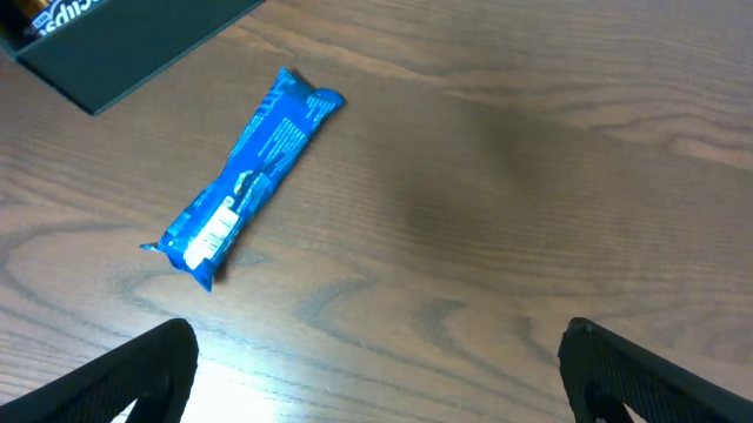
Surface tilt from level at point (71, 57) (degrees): 89
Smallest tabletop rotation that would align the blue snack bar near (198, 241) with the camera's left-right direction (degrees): 57
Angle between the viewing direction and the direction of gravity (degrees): 14
